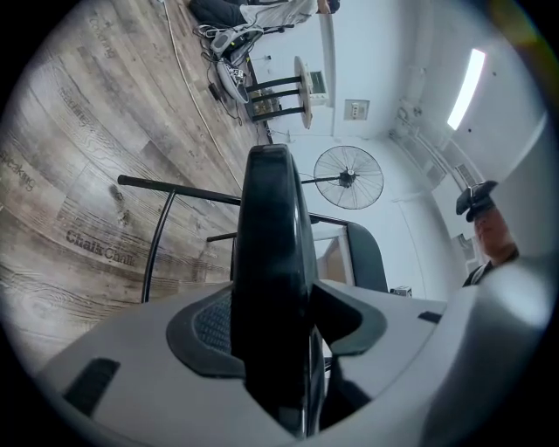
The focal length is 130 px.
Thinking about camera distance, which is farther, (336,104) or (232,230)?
(336,104)

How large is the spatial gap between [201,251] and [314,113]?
315.1 centimetres

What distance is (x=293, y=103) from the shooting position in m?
2.06

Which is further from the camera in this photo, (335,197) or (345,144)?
(345,144)

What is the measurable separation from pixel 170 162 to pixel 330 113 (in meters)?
3.11

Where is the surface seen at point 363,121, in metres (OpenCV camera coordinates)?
(1.921, -2.176, 2.224)

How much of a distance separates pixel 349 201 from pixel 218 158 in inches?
56.06

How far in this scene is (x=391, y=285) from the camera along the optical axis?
1.36 meters

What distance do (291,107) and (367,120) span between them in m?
1.72

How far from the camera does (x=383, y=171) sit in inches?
89.62

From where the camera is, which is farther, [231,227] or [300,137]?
[300,137]

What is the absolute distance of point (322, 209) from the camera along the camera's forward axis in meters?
2.09

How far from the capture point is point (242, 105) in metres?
1.09

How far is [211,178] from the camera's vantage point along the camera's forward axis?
68.9 cm

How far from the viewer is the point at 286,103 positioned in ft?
6.74

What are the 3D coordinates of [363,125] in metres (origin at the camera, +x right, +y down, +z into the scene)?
(1.955, -2.134, 2.293)

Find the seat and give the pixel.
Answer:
[275, 262]

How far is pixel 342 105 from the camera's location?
202.2cm
